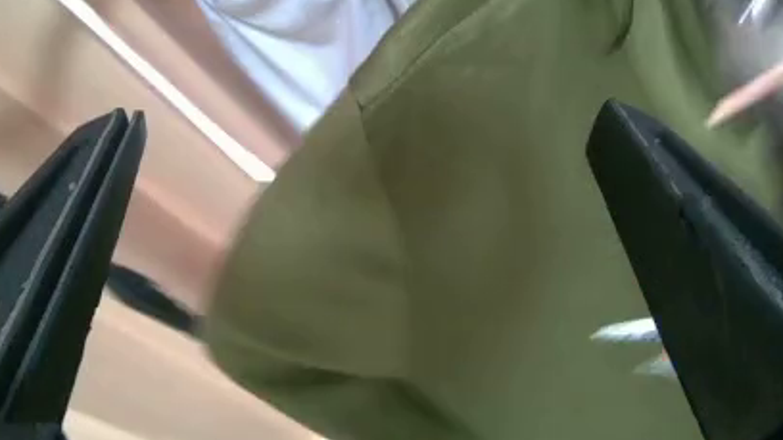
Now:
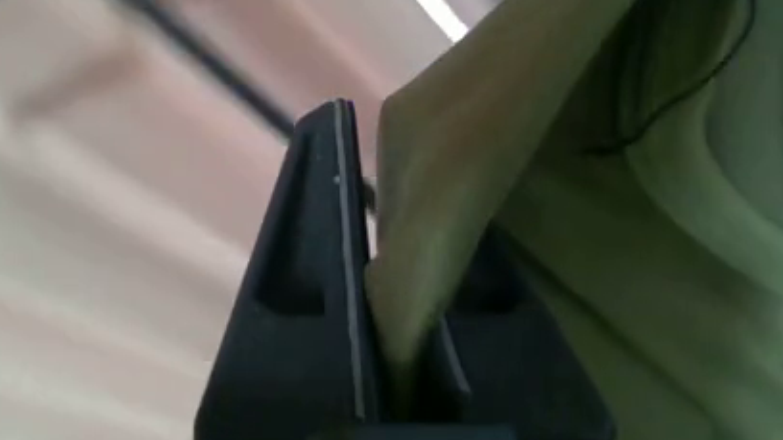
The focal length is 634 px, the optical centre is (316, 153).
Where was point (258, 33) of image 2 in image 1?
hidden
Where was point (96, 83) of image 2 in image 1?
out of view
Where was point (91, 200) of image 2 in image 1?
out of view
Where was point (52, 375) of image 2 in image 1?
out of view
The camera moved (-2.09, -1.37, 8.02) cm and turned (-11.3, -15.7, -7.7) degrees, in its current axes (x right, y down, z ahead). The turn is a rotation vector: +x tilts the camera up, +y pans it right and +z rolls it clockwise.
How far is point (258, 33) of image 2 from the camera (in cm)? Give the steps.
Match in image 1: hidden, so can't triangulate
Depth by eye ≈ 70.3 cm
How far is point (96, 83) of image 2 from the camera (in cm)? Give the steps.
Match in image 1: out of view, so can't triangulate
Depth by eye ≈ 68.7 cm
